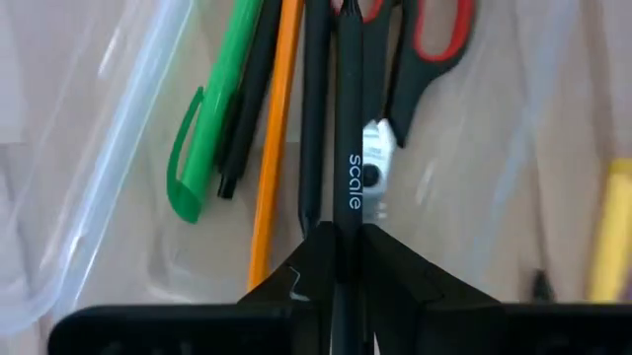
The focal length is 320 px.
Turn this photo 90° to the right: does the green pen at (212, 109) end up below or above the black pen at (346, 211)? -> above
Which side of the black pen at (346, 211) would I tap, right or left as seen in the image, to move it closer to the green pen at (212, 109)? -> right
